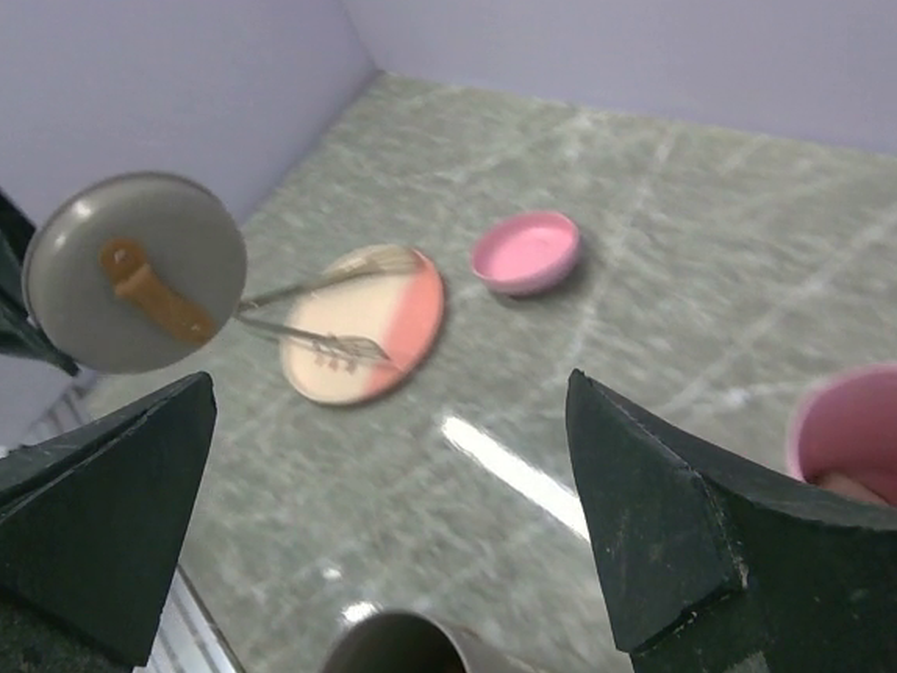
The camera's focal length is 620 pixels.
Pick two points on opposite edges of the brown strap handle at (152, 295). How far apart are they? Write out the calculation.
Actual size ≈ 7.2 cm
Edges: (103, 246), (201, 344)
Size in pixels = √((201 - 103)² + (344 - 246)²) = 139 px
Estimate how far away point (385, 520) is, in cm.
56.3
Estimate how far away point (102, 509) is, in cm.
9.6
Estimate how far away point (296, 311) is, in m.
0.77
